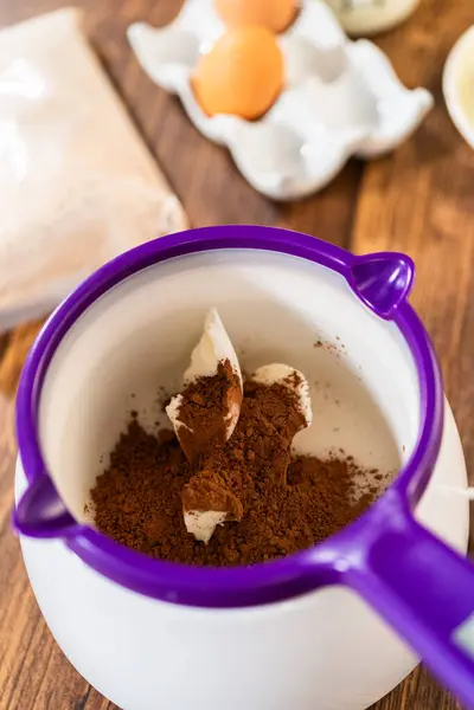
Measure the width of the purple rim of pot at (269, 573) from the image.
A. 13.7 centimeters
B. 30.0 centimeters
A
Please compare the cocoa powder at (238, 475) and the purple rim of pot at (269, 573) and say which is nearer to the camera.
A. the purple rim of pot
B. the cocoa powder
A
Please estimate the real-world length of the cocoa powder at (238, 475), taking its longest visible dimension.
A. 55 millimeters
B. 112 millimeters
B
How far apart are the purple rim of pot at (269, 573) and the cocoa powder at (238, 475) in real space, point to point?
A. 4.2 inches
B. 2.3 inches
A
